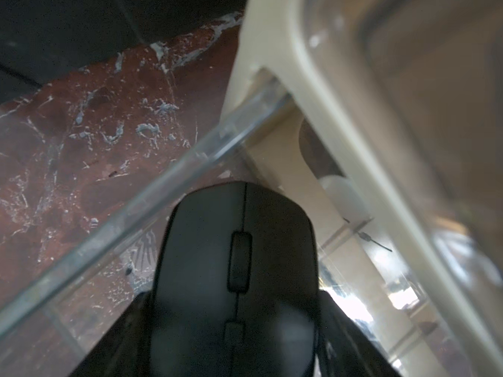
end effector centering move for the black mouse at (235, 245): right: 0.1 centimetres; up: 2.4 centimetres
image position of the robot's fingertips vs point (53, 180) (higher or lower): lower
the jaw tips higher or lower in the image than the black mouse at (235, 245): lower
